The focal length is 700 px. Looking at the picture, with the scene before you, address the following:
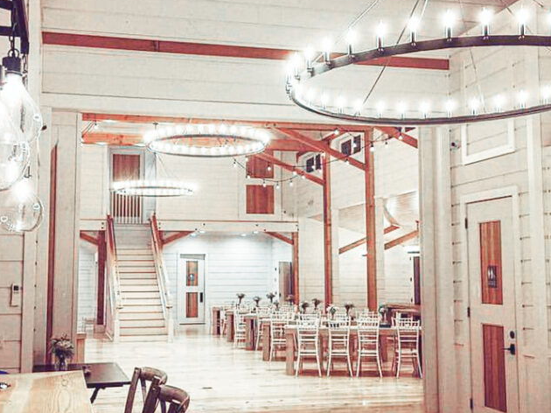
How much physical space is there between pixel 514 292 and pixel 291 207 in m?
14.7

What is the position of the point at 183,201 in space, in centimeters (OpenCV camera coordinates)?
(-272, -14, 2044)

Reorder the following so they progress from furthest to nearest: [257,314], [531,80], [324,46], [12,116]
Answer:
[257,314] > [531,80] > [324,46] > [12,116]

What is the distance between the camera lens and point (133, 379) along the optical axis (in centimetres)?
384

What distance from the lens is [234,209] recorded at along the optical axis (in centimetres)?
2075

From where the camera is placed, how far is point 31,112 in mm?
3163

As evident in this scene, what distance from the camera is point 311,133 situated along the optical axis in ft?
64.0

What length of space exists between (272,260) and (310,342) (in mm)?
10444

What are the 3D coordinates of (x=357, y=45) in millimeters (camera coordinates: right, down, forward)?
(895, -1769, 7782)

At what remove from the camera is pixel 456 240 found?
25.5 ft

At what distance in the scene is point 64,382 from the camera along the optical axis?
11.5 ft

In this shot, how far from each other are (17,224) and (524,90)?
4694mm

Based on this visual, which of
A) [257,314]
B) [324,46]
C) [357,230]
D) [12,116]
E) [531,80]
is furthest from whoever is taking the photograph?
[357,230]

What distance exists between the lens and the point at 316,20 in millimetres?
7549

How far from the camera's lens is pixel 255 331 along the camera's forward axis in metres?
14.6

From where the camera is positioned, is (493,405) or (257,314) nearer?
(493,405)

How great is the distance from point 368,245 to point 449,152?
782 centimetres

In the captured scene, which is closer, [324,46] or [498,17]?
[324,46]

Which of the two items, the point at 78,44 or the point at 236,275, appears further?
the point at 236,275

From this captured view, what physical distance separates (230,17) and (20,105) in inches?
177

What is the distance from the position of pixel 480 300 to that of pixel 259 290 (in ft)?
49.7

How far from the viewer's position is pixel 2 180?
241 cm

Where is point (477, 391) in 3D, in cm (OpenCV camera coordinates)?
(208, 192, 736)
